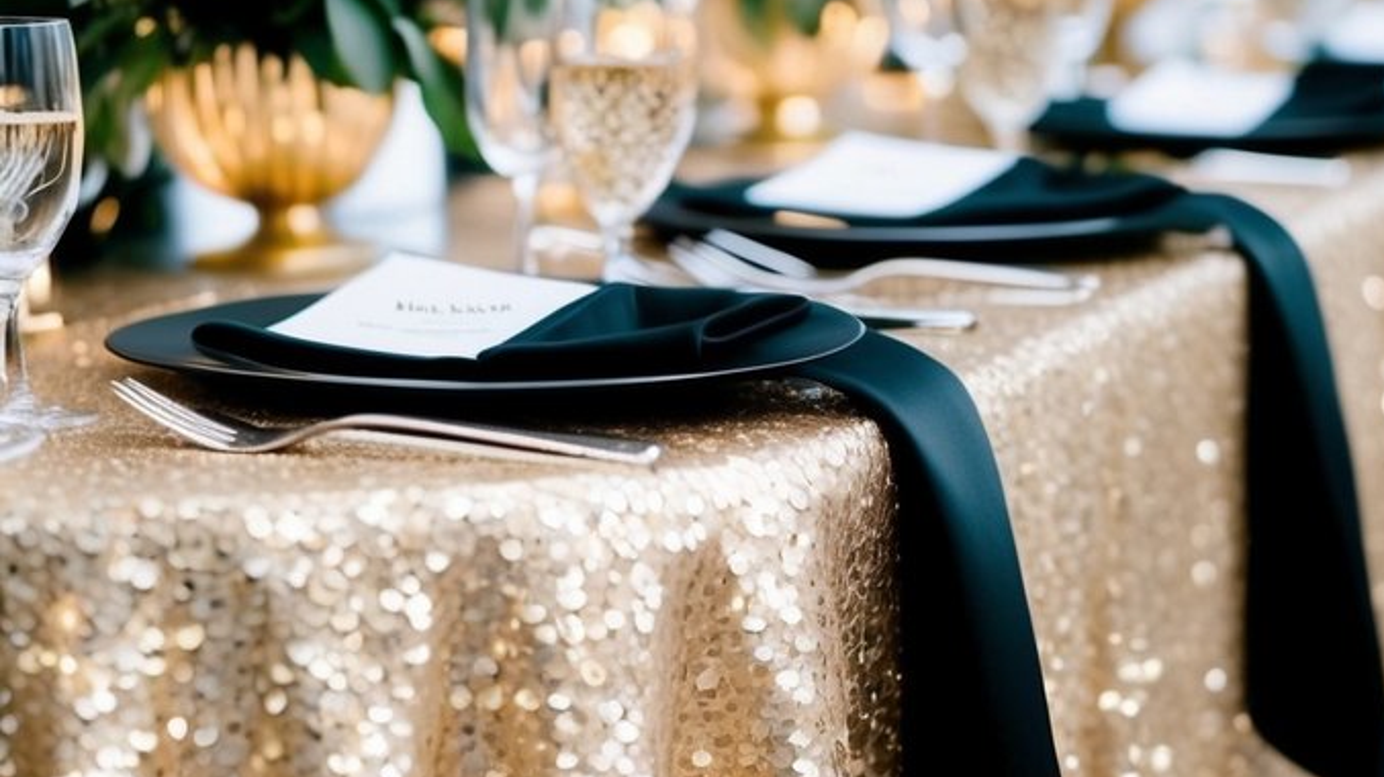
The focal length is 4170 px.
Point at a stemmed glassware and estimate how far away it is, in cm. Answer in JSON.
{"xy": [518, 60], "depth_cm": 181.2}
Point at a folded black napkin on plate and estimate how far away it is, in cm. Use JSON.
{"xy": [955, 761], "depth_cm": 158.8}
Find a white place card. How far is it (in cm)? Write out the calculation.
Location: (428, 307)
Endpoints: (279, 320), (591, 287)
Apparent size = sqrt((591 - 279)^2 + (320 - 287)^2) = 314 px
Physical size ≈ 12.4 cm
Distance from the camera = focal length * physical size / apparent size = 4170 * 12.4 / 314 = 164.7 cm
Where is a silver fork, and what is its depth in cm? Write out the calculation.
Location: (391, 424)
Endpoints: (113, 389), (659, 454)
Apparent size = sqrt((659 - 113)^2 + (454 - 389)^2) = 550 px
Physical size ≈ 20.1 cm
Distance from the camera = focal length * physical size / apparent size = 4170 * 20.1 / 550 = 152.4 cm
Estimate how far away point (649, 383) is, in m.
1.538
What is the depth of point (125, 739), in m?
1.419
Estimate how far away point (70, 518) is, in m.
1.422
